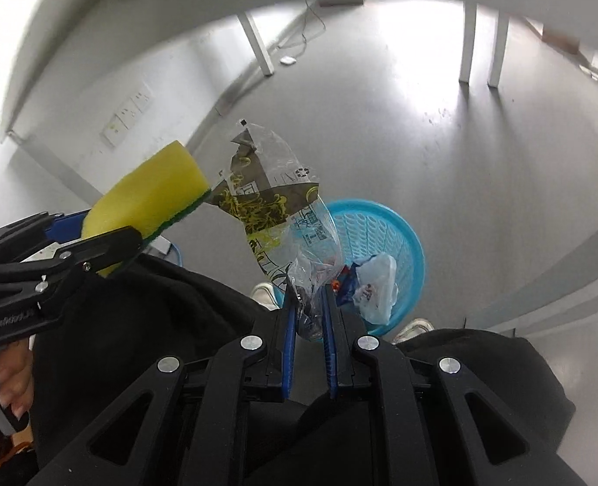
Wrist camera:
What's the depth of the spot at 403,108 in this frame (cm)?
87.1 cm
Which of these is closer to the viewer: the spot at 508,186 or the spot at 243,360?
the spot at 243,360
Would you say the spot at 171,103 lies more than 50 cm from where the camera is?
yes
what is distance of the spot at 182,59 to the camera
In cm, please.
82.9 cm
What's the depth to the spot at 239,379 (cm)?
6.6 cm
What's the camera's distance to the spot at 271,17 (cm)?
121.6 cm
